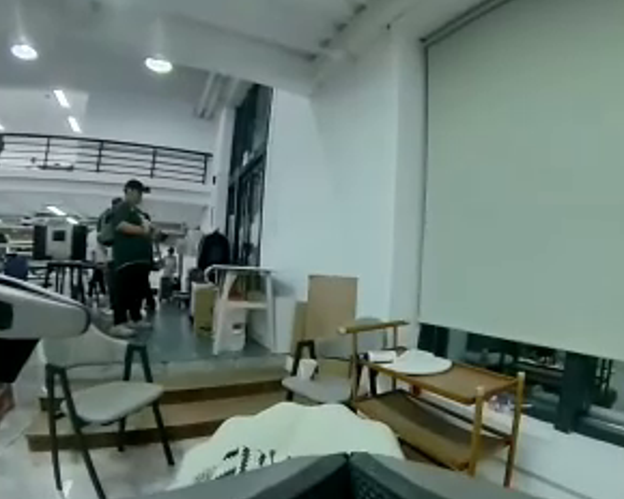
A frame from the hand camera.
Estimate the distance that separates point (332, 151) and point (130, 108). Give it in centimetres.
Close to 551 cm.
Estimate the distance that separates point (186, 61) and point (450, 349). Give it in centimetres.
I'd say 280 cm.
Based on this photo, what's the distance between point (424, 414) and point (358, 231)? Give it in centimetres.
Best guess: 118 cm.
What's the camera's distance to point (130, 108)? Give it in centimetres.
592 cm from the camera.
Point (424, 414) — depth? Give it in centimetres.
120 cm from the camera.
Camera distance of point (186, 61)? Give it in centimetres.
It's 231 cm away.
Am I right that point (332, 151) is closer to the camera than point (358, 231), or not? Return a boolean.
False
